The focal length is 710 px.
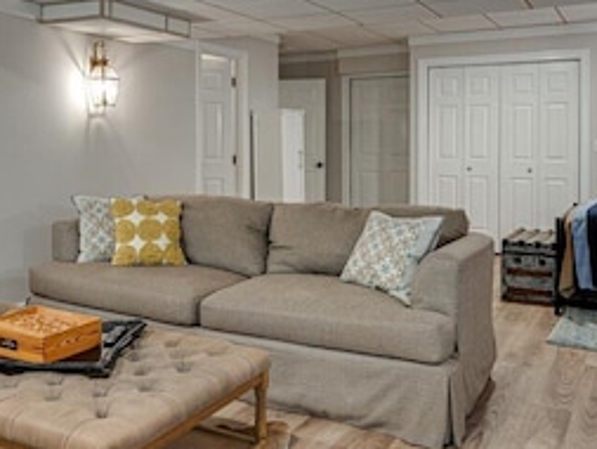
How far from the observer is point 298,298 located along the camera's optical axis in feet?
11.2

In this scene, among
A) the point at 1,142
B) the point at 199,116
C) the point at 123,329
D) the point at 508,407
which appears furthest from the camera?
the point at 199,116

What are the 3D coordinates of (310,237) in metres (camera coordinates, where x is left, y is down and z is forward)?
(-0.05, 0.06, 3.96)

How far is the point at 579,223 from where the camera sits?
5.12m

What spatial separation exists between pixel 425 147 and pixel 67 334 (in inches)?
229

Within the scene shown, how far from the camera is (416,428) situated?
3043 millimetres

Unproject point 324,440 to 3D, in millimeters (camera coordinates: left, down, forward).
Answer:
(-93, 879, 3065)

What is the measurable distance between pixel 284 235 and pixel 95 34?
2360 millimetres

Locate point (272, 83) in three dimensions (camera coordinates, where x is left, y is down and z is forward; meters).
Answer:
(0.30, -1.57, 7.72)

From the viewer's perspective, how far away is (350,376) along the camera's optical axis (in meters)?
3.20

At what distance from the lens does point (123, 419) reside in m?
1.99

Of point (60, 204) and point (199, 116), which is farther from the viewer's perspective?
point (199, 116)

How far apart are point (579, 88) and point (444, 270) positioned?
4.67 meters

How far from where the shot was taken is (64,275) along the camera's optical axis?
3.96 meters

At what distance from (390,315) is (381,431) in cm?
48

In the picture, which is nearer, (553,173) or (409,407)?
(409,407)

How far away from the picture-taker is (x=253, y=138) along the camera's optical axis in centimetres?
745

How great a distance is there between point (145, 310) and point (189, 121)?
126 inches

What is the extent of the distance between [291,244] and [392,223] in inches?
25.7

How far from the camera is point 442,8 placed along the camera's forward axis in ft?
17.9

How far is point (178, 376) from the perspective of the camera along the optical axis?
2.33 meters

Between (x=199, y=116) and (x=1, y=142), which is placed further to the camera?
(x=199, y=116)

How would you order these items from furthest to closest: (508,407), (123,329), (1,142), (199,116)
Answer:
1. (199,116)
2. (1,142)
3. (508,407)
4. (123,329)
